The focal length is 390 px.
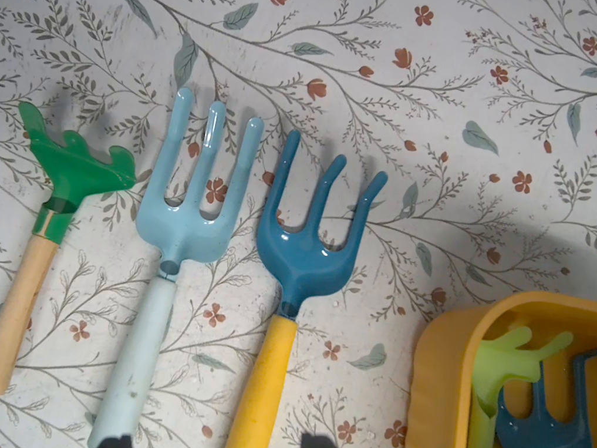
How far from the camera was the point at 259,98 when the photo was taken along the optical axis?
0.29m

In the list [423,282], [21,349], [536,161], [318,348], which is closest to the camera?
[21,349]

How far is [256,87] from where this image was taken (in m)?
0.29

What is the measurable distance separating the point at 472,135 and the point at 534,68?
0.08 m

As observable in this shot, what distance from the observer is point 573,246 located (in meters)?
0.35

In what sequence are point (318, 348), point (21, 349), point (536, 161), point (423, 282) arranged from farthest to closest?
point (536, 161)
point (423, 282)
point (318, 348)
point (21, 349)

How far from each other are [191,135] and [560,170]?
28.4cm

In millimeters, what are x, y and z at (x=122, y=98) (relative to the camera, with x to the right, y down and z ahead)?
(-122, -82, 254)

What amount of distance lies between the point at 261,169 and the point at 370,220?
8.5cm

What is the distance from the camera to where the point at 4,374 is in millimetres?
190

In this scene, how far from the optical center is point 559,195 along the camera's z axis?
0.35m

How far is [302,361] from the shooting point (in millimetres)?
269

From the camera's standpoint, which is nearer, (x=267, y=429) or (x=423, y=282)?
(x=267, y=429)

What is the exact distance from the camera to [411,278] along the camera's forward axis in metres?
0.30

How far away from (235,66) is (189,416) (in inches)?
8.92

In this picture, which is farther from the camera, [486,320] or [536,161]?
[536,161]

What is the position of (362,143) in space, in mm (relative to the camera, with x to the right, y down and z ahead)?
(42, -55, 307)

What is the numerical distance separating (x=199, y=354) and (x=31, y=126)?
16.9cm

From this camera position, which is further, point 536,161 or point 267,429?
point 536,161

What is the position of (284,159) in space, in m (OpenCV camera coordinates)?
(-0.012, -0.042, 0.278)

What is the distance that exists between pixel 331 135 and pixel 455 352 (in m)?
0.15

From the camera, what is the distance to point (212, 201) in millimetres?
264

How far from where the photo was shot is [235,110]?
28.0cm
